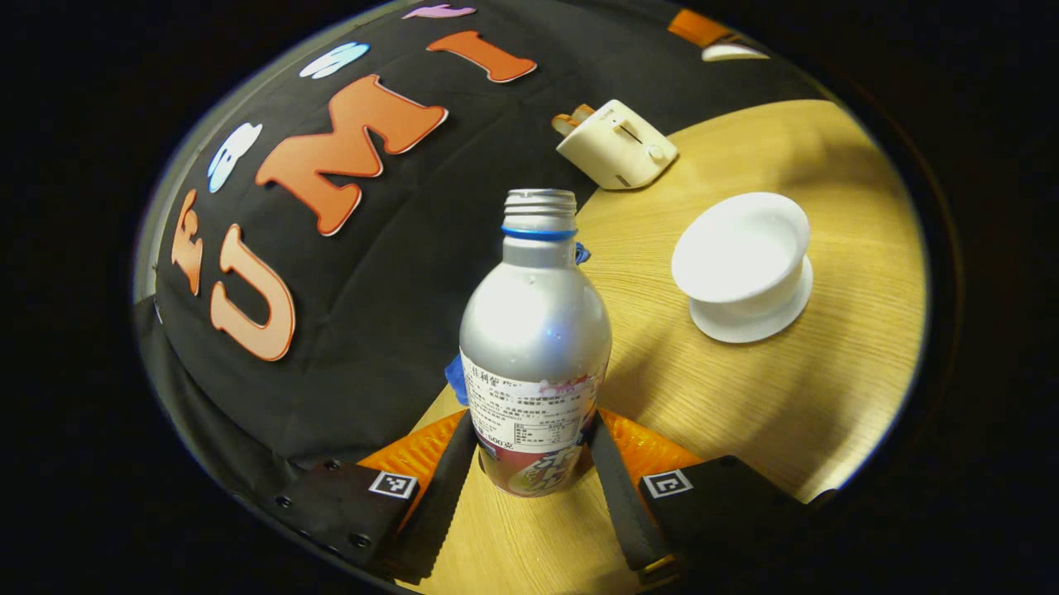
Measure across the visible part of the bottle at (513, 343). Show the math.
Physical size ≈ 5.2 cm
Opposite edges: (459, 343), (610, 343)
Size in the image = 610 - 459 = 151 px
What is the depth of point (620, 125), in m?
0.283
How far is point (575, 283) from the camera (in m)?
0.085
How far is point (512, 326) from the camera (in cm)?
7.9
